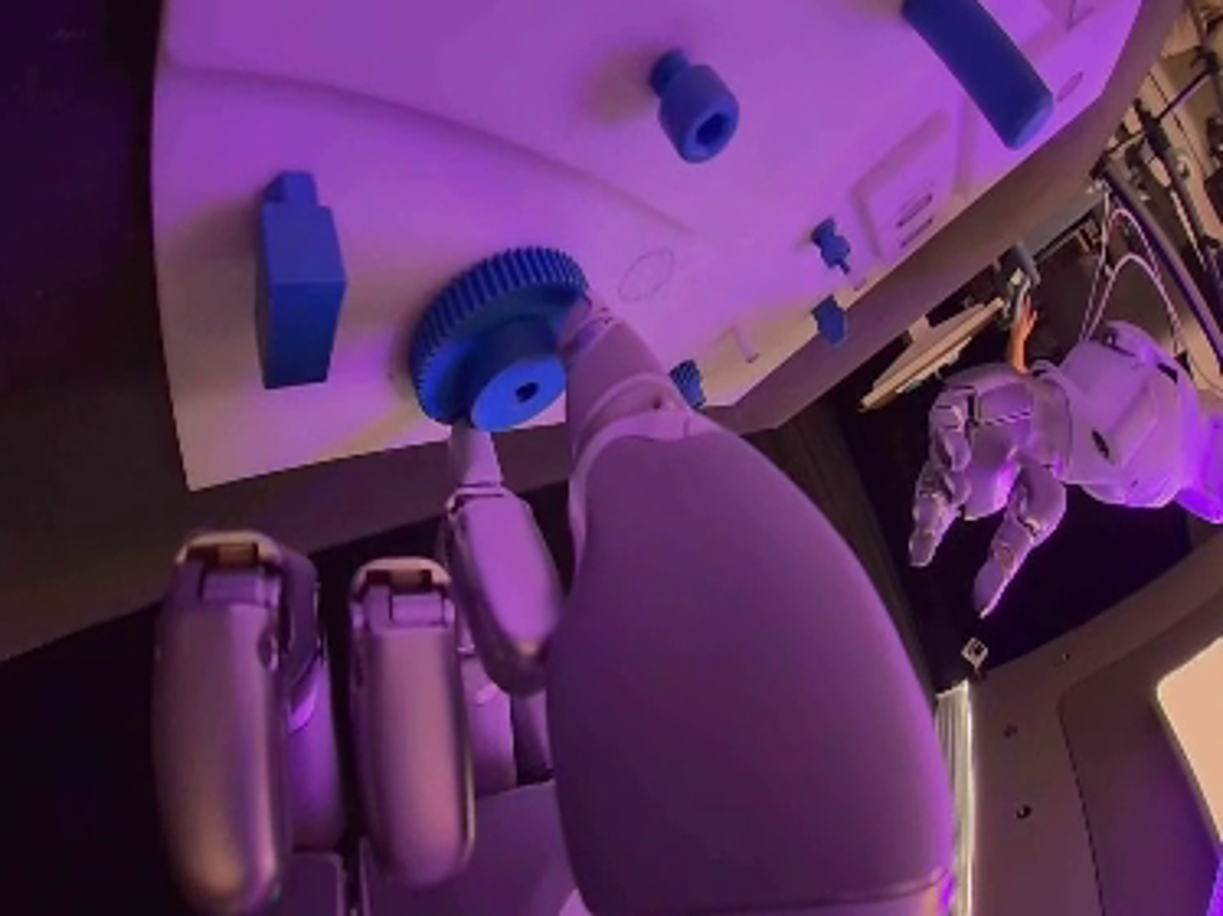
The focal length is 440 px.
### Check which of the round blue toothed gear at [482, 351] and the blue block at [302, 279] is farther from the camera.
the round blue toothed gear

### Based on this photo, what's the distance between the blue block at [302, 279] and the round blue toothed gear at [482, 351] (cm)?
about 6.1 centimetres

